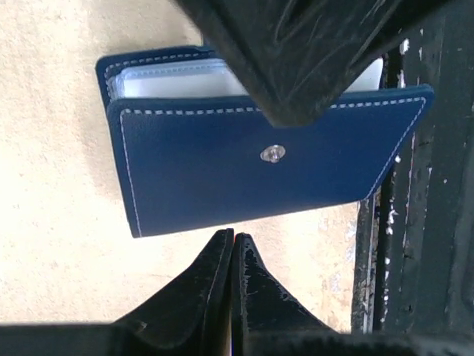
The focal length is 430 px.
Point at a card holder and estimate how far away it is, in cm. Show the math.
Location: (216, 168)
Endpoints: (113, 148), (432, 96)
Span in the image = sqrt((432 - 113)^2 + (148 - 96)^2) = 323 px
Physical span ≈ 10.9 cm
Distance = focal length * physical span / span in the image = 430 * 10.9 / 323 = 14.5 cm
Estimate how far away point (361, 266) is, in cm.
22.8
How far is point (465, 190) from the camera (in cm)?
22.3
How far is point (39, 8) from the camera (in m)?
0.154
